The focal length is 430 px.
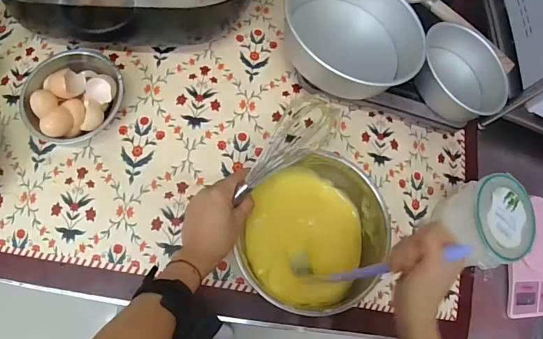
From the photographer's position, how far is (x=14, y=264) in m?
0.510

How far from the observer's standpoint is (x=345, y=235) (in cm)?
59.8

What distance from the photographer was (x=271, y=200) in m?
0.589

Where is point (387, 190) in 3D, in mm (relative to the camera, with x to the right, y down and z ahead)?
(182, 29, 656)

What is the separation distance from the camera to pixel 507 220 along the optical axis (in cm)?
54.5

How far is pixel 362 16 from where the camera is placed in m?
0.684

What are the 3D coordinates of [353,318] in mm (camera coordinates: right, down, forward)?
(119, 206, 570)

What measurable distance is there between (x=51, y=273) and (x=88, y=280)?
54 mm

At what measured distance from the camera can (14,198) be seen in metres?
0.532

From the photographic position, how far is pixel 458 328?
24.51 inches

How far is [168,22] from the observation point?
0.646 meters

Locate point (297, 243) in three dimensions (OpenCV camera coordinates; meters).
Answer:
(0.037, 0.102, 0.593)

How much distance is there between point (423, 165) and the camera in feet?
2.252
